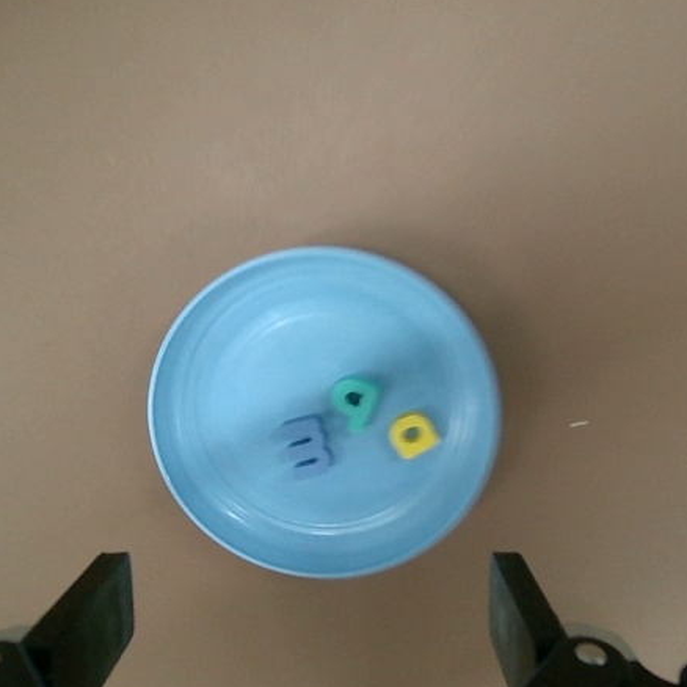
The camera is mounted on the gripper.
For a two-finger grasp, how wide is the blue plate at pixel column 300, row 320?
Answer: about 19.7 centimetres
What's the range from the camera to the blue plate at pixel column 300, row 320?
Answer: about 35.2 centimetres
